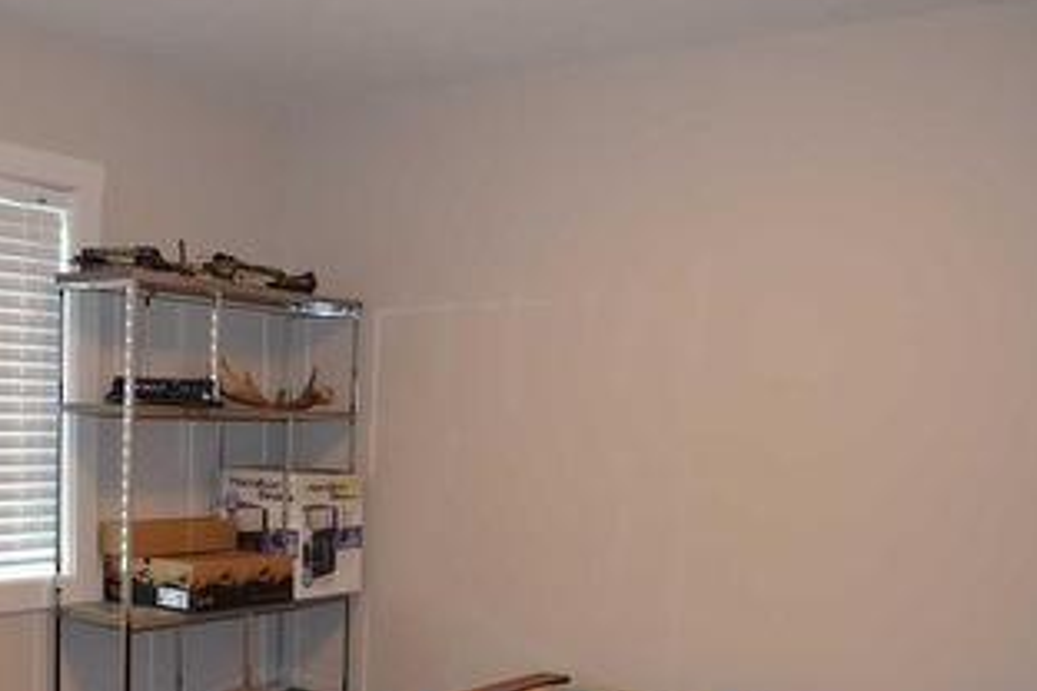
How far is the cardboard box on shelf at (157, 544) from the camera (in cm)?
323.8
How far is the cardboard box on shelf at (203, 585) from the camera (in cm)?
312.7
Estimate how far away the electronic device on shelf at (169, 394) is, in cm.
312.0
